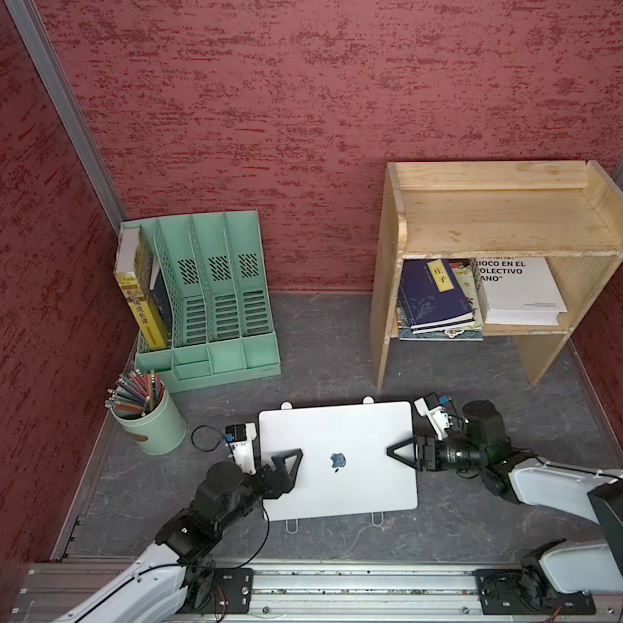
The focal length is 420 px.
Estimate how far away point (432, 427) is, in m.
0.802
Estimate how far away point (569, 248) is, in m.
0.714
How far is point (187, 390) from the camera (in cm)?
100.8
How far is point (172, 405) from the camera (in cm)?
91.3
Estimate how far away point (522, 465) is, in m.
0.654
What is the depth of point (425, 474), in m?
0.899
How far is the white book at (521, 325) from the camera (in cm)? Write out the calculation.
Endpoints: (485, 325), (557, 325)
Real span ~ 15.1 cm
Span in pixels = 557 - 485 = 72 px
Depth = focal length * real span / span in pixels = 420 * 15.1 / 72 = 88.1 cm
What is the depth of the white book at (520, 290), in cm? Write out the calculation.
Endpoints: (479, 290), (561, 290)
Real span ~ 17.4 cm
Span in pixels = 561 - 479 = 82 px
Depth = focal length * real span / span in pixels = 420 * 17.4 / 82 = 89.1 cm
